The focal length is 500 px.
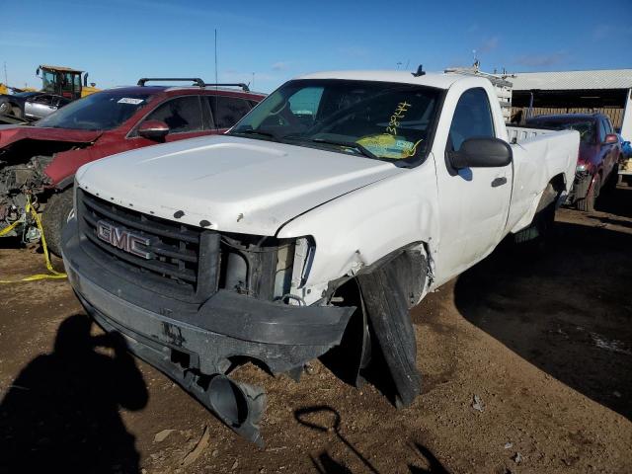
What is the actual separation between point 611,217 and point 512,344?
20.3 feet

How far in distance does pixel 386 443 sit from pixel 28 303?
3.26 m

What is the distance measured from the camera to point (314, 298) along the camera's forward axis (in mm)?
2383

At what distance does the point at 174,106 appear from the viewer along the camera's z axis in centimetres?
580

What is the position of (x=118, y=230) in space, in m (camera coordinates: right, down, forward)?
(-1.06, -0.03, 2.67)

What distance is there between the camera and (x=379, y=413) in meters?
2.96

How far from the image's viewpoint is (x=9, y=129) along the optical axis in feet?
16.1

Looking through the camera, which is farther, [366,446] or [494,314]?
[494,314]

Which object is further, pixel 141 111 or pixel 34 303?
pixel 141 111

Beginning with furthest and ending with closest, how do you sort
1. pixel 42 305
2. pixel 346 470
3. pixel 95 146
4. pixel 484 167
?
pixel 95 146 → pixel 42 305 → pixel 484 167 → pixel 346 470

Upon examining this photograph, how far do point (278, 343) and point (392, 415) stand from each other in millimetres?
1135

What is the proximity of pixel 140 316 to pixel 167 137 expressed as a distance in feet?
11.9

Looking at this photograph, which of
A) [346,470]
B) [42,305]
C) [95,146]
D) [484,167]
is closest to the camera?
[346,470]

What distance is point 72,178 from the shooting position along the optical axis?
16.0 ft

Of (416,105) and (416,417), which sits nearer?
(416,417)

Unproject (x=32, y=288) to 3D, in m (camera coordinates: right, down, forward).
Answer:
(-2.58, 0.47, 4.55)

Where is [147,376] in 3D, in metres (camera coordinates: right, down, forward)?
(-1.09, 0.91, 3.25)

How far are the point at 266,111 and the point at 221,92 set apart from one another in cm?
254

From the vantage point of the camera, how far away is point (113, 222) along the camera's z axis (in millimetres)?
2783

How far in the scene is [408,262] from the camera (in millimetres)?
3084

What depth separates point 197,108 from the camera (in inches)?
238

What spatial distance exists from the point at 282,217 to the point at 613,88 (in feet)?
60.2

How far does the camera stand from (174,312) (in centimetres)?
230
